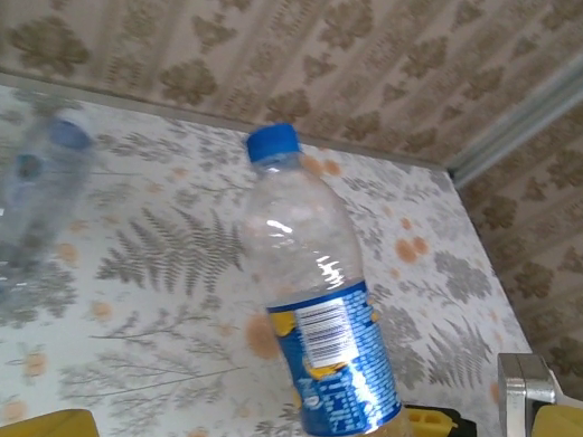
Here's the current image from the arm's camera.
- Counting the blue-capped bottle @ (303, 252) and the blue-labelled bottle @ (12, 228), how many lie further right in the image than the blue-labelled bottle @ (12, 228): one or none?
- One
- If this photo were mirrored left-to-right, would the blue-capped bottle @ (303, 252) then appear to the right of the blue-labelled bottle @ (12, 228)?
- No
